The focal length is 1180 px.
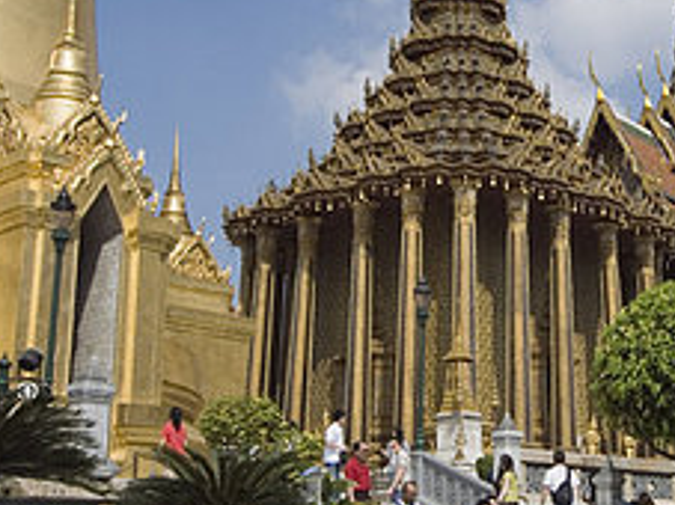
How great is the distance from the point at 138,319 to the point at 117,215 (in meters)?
1.82

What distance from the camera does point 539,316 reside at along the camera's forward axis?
99.2ft

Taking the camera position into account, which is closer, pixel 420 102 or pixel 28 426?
pixel 28 426

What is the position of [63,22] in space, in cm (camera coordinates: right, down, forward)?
(-550, -473, 2571)

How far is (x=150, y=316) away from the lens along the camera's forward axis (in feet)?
68.2

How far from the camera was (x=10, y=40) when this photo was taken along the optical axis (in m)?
24.5

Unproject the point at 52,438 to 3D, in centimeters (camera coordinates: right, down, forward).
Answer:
(-184, 123, 814)

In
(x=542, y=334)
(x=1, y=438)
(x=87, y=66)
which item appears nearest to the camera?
(x=1, y=438)

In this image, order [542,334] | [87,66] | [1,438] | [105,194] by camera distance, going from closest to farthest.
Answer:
1. [1,438]
2. [105,194]
3. [87,66]
4. [542,334]

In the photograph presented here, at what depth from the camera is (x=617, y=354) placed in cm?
2163

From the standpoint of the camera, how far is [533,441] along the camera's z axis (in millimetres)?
28864

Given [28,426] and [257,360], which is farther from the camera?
[257,360]

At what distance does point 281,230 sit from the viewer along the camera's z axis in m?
33.8

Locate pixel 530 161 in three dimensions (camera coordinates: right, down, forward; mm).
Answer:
(4858, -2290, 29348)

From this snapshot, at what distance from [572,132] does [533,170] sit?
3.73m

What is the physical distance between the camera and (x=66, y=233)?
53.9ft

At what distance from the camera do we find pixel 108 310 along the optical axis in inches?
813

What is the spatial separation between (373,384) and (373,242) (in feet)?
12.5

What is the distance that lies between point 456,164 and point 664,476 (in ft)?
30.0

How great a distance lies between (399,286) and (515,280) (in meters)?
2.97

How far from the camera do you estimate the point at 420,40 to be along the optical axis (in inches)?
1264

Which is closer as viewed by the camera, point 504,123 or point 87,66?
point 87,66

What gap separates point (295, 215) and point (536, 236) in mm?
6542
